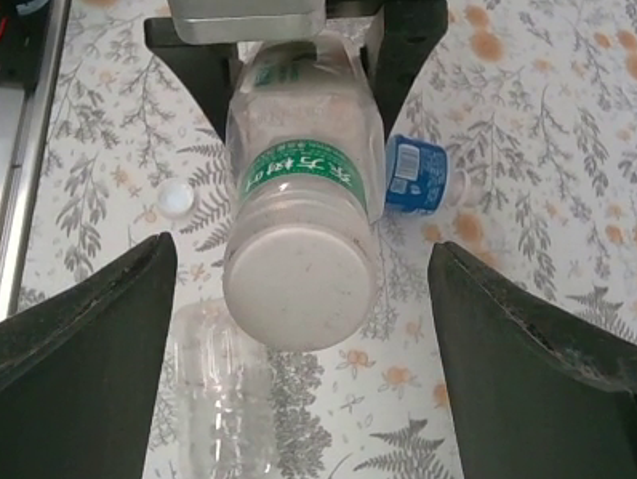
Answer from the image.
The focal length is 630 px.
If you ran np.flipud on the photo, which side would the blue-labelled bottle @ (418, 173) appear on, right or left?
right
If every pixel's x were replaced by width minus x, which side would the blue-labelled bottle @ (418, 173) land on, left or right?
left
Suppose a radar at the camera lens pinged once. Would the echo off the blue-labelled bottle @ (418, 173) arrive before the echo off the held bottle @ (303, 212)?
no
